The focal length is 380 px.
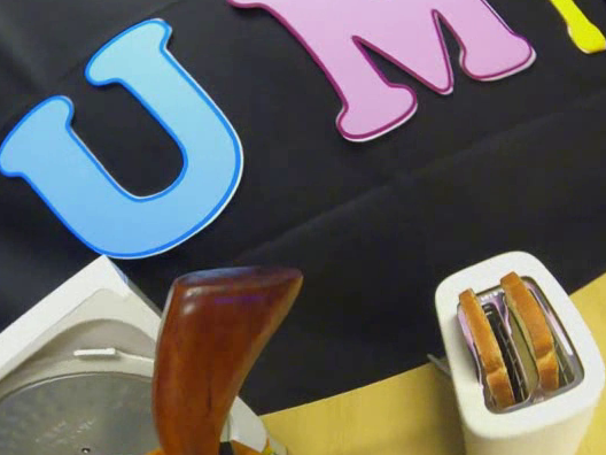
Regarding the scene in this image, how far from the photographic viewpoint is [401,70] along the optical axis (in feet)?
1.420

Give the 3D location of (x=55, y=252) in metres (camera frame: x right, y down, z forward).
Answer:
(-0.387, 0.035, 0.487)

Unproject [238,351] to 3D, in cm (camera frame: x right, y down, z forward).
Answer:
(-1.5, 3.3, 8.3)

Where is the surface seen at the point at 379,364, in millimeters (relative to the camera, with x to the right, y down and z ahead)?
(141, 251, 575)

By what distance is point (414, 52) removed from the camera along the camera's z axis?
0.417 meters

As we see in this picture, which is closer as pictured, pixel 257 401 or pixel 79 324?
pixel 79 324

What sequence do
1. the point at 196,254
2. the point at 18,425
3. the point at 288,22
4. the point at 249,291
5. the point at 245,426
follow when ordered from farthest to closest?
the point at 196,254
the point at 288,22
the point at 245,426
the point at 18,425
the point at 249,291

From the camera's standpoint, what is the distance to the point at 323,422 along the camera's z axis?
0.478 m

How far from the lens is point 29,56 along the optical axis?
389 mm

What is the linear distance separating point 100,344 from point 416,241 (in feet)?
1.437

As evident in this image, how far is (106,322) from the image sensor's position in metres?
0.162

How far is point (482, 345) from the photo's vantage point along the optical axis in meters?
0.258

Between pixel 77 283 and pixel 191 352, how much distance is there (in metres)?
0.123

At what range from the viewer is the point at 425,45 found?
0.413 m

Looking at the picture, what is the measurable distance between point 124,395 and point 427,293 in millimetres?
469

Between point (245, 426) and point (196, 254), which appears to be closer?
point (245, 426)

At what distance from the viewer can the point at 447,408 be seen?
399mm

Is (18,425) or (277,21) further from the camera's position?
(277,21)

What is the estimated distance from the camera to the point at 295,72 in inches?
16.88

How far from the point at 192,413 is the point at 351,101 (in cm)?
44.2

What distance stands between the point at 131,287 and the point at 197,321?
0.357 ft

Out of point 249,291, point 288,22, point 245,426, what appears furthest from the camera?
point 288,22

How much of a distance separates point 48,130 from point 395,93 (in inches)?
18.69
